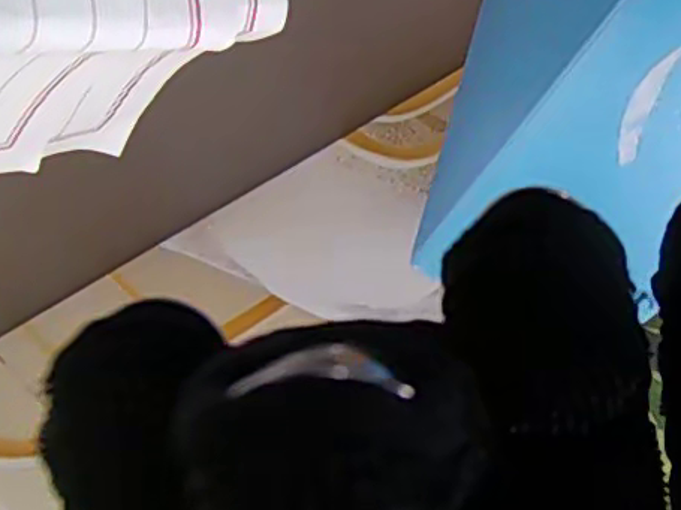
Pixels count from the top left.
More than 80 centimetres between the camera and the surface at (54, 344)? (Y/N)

N

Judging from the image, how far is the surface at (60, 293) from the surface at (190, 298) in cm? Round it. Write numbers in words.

seven centimetres

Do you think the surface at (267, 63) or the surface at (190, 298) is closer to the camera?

the surface at (267, 63)

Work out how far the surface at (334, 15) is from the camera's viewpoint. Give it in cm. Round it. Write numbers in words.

forty-three centimetres

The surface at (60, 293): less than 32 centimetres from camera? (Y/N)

N

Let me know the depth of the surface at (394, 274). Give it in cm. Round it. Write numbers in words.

fifty-four centimetres

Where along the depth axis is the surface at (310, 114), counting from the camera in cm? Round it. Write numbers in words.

fifty-three centimetres

